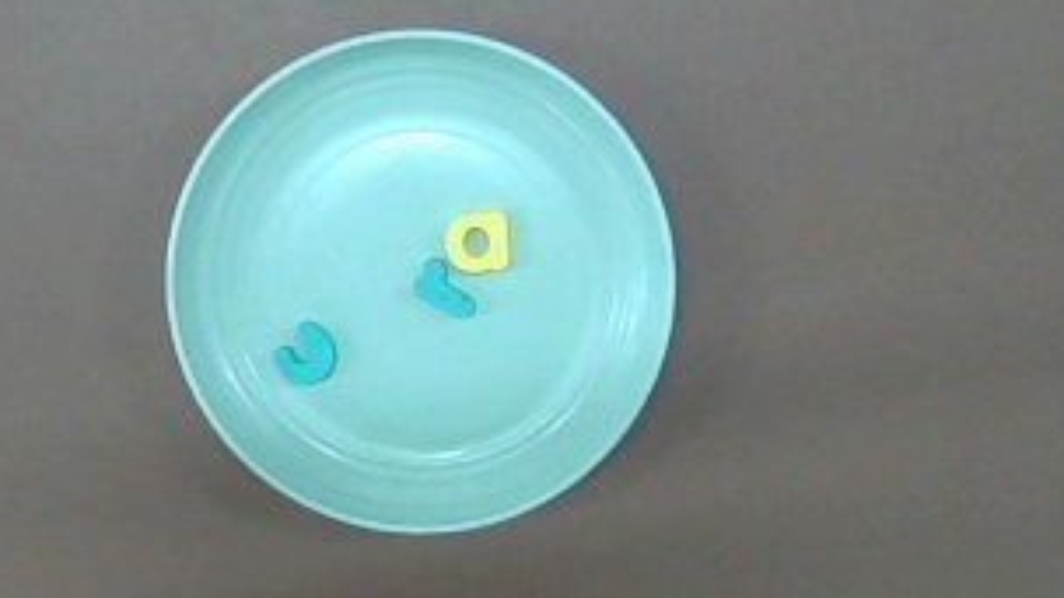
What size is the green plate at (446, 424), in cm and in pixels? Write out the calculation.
True span ≈ 19.6 cm
Edge pixels: (169, 281), (673, 281)
Apparent span = 673 − 169 = 504 px
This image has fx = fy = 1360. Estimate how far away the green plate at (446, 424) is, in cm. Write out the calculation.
Depth = focal length × true span ÷ apparent span = 1360 × 19.6 ÷ 504 = 52.9 cm
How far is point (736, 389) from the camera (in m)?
0.56
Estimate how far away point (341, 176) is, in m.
0.54
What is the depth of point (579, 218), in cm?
53.8
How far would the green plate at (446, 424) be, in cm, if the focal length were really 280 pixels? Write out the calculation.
Depth = focal length × true span ÷ apparent span = 280 × 19.6 ÷ 504 = 10.9 cm
